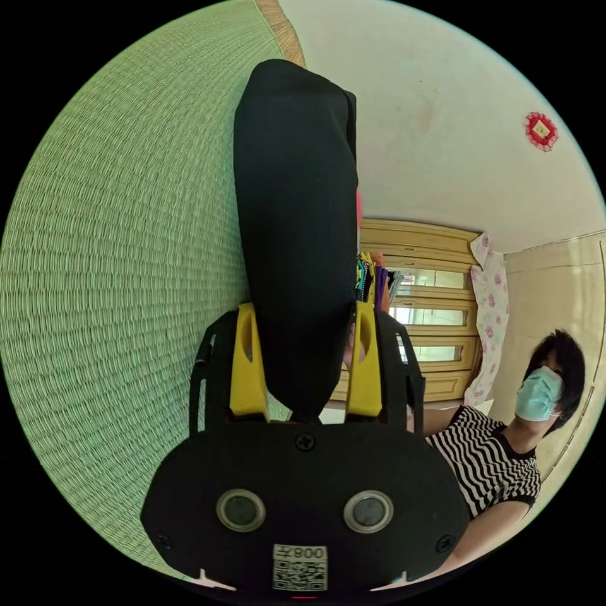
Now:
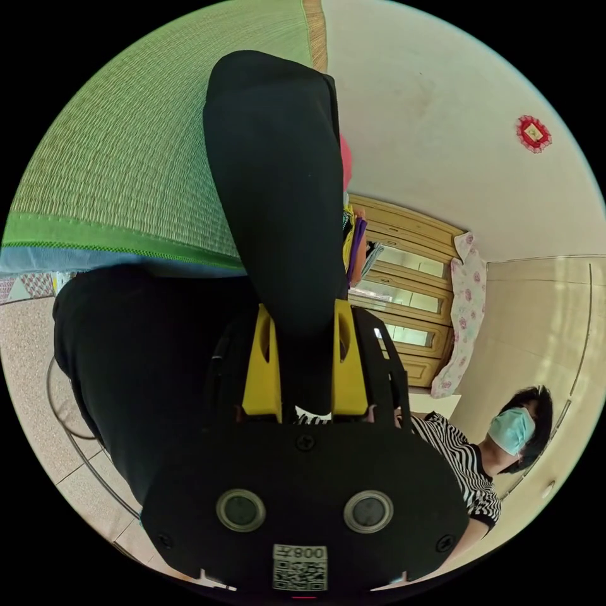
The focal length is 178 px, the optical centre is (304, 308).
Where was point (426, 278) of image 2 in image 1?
[448, 292]
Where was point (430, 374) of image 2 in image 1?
[462, 386]
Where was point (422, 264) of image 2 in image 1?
[442, 279]
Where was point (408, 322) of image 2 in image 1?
[434, 341]
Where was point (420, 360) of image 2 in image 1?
[450, 375]
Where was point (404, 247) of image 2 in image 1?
[422, 265]
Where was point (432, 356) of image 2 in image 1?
[462, 368]
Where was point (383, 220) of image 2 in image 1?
[397, 241]
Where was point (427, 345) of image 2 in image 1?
[456, 359]
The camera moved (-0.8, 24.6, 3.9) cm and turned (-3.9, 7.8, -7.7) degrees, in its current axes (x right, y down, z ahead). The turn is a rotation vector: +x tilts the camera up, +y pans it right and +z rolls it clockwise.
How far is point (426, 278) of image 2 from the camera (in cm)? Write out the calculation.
Match in image 1: (448, 292)
Lens distortion: too large to triangulate
Depth by eye: about 165.8 cm
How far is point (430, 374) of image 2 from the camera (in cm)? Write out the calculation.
Match in image 1: (462, 386)
Lens distortion: too large to triangulate
Depth by eye: about 177.0 cm
